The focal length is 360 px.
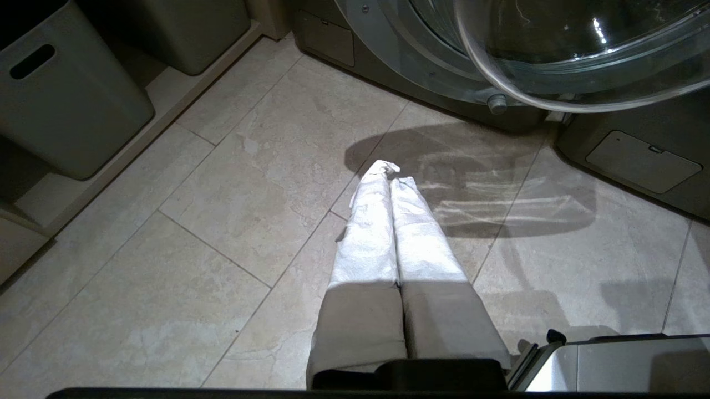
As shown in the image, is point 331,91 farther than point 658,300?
Yes

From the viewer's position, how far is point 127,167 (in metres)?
0.871

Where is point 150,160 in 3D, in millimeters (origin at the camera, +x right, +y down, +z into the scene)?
(-487, -100, 879)

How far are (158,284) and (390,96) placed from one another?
68.5cm

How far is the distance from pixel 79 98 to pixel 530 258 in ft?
3.053

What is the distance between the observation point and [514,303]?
0.684 metres

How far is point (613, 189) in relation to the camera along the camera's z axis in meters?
0.772

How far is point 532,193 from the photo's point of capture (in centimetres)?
78.3

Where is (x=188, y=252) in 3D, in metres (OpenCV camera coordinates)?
(-0.346, 0.108, 0.769)

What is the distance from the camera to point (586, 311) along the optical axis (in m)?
0.668

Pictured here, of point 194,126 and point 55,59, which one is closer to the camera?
point 55,59

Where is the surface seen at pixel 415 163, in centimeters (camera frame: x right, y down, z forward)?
(14.4, -8.8, 83.8)

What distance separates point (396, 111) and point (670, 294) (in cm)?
67.1

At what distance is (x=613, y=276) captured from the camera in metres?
0.692

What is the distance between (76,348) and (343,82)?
82.8 centimetres

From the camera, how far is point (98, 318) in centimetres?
72.5

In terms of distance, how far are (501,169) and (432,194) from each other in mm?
168

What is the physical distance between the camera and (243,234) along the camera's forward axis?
781 millimetres

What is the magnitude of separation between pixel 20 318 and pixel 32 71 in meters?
0.496

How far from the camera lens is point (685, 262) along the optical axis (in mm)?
693
